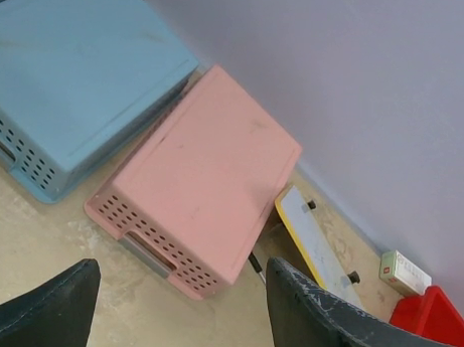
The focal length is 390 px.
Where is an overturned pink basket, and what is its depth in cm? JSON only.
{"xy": [198, 182], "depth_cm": 49.4}
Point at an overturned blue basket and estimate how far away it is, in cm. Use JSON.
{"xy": [57, 68], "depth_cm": 44.1}
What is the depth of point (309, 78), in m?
0.624
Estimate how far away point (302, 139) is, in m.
0.710
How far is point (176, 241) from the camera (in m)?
0.461
